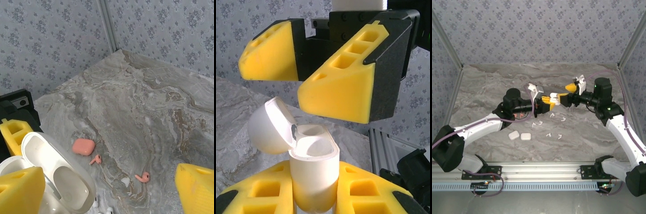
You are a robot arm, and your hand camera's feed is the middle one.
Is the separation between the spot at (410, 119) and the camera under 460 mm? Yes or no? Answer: no
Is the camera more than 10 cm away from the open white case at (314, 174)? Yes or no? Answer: no
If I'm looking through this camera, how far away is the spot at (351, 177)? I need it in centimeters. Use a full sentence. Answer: Measured from the camera, the spot at (351, 177) is 7.5 cm away.
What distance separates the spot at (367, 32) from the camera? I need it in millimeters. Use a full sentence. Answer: The distance from the camera to the spot at (367, 32) is 97 mm.
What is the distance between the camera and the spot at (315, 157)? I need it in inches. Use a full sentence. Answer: Looking through the camera, the spot at (315, 157) is about 2.6 in away.
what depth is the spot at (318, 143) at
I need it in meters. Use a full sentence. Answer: The spot at (318, 143) is at a depth of 0.078 m.
